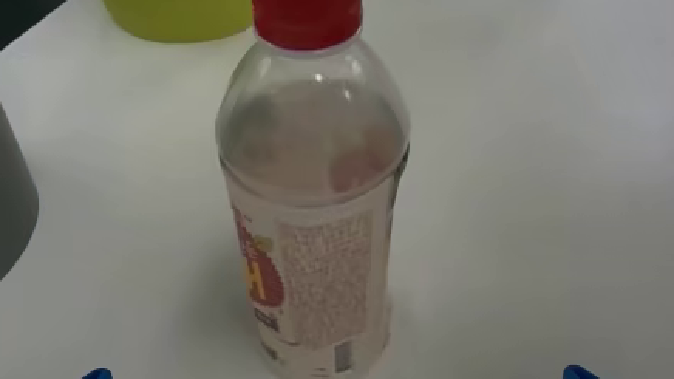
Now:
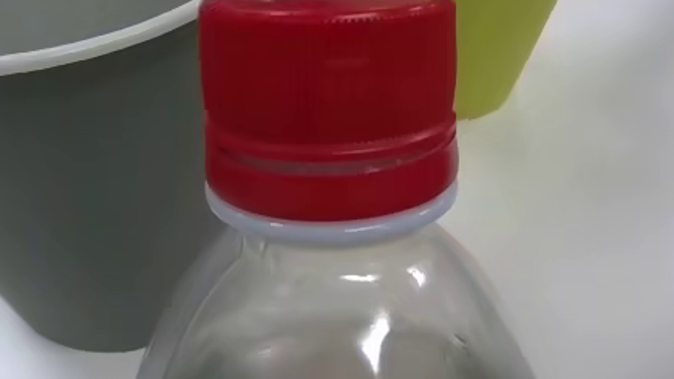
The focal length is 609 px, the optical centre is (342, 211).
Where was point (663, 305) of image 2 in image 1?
[458, 129]
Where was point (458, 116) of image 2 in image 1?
[230, 27]
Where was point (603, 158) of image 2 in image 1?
[379, 26]
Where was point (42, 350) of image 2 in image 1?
out of view
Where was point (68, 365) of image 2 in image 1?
out of view
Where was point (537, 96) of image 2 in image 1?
out of view
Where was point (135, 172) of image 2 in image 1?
out of view
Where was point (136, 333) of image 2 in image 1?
out of view
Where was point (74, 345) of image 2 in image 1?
out of view
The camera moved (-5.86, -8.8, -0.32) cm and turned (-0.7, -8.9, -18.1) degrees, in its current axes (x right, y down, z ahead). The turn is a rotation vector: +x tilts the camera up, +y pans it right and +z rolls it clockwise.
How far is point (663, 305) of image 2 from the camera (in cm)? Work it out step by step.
Match in image 1: (458, 129)
Lens distortion: small
Without the rotation = (458, 129) rotated by (0.7, 8.9, 18.1) degrees = (581, 175)
Parallax in y = 175 - 305 = -130 px
Pixels from centre = 175 - 211 = -36 px
Depth = (focal length * move down - pixels from centre * move ahead) / parallax = (609 * (-8.8) - (-36) * (-0.32)) / (-130) = (-5359.2 - 11.52) / (-130) = -5370.72 / (-130) = 41.3 cm
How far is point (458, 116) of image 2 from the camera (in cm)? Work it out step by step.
Match in image 1: (230, 27)
Lens distortion: small
Without the rotation = (230, 27) rotated by (0.7, 8.9, 18.1) degrees = (387, 10)
Parallax in y = 10 - 116 = -106 px
Pixels from centre = 10 - 211 = -201 px
Depth = (focal length * move down - pixels from centre * move ahead) / parallax = (609 * (-8.8) - (-201) * (-0.32)) / (-106) = (-5359.2 - 64.32) / (-106) = -5423.52 / (-106) = 51.2 cm
